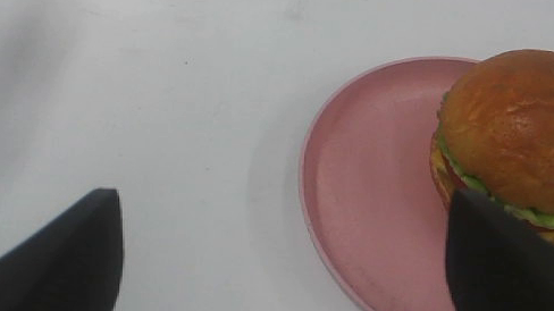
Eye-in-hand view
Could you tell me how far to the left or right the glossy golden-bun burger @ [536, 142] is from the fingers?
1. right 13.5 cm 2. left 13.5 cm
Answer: 1
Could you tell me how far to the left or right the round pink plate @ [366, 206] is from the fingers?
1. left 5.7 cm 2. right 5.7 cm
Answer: 2
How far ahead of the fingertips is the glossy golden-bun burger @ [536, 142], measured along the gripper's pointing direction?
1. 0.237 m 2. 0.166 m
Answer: 2
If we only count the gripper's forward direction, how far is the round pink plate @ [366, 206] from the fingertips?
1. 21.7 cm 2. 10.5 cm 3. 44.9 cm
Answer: 1
